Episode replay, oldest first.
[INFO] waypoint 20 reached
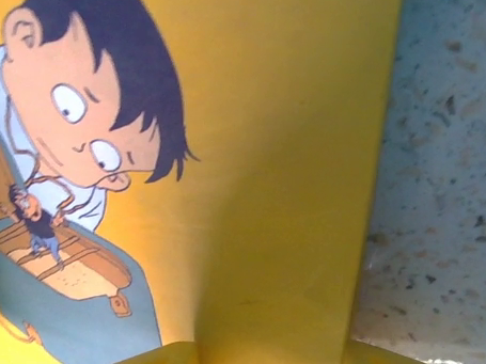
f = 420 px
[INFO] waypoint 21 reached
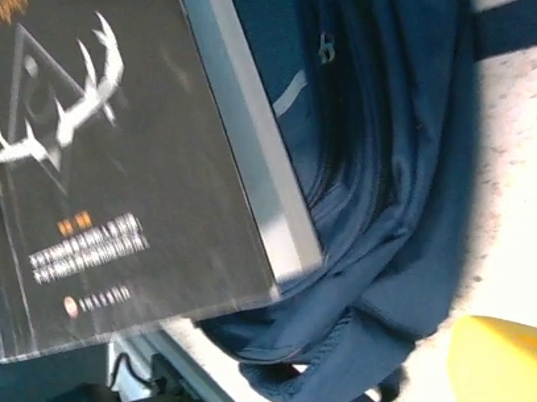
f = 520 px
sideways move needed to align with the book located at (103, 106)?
I'd say 3.5 cm left.
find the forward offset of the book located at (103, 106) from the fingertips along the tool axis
Roughly 10.1 cm.
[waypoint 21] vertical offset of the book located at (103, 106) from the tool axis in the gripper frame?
That's 0.6 cm up, gripper frame.
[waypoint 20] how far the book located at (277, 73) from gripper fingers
Estimated at 6.1 cm.
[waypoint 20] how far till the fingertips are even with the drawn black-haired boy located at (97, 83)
Around 1.4 cm to go.
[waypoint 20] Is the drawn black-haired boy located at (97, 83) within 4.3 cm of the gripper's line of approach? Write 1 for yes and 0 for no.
0
